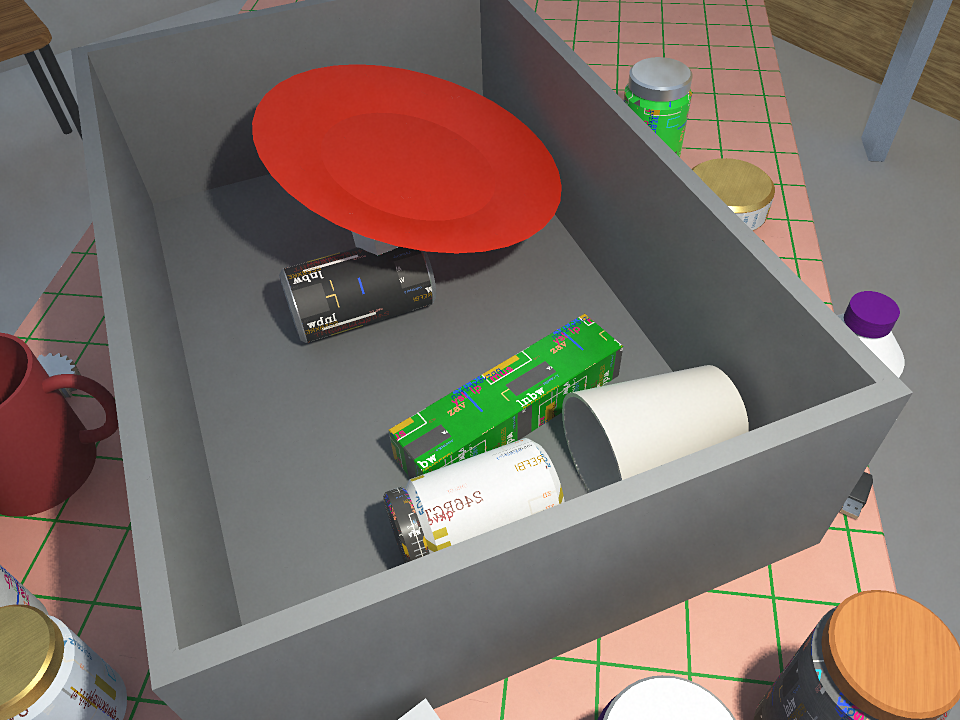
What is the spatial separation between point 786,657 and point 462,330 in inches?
14.00

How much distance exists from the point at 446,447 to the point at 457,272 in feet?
0.746

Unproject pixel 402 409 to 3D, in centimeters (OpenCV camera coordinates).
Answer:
(-6.3, 4.0, 63.4)

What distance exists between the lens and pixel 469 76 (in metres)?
0.858

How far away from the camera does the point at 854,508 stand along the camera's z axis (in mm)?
559

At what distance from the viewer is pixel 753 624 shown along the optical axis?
0.513m

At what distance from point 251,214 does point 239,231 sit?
27 millimetres

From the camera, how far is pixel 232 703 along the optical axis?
0.370 metres

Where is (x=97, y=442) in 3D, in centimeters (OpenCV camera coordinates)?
(-30.5, 6.6, 62.6)

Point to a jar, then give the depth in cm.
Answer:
[472, 498], 50.7 cm

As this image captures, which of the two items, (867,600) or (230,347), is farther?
(230,347)

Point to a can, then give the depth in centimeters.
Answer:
[356, 289], 64.8 centimeters

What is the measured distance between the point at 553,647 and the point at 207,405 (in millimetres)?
341

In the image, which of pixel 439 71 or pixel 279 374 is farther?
pixel 439 71

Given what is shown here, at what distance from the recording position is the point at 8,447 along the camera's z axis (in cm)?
53.2

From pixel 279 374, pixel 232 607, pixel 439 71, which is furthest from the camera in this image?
pixel 439 71

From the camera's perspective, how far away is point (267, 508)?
57.8cm

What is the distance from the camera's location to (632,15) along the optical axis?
1062 millimetres

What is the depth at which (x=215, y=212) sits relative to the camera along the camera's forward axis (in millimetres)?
808
